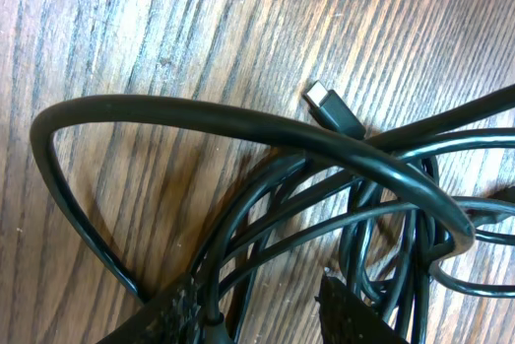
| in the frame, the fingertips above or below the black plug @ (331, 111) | below |
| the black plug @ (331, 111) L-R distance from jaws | 1 in right |
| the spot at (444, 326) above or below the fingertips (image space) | below |
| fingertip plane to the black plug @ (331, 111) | 2 in |
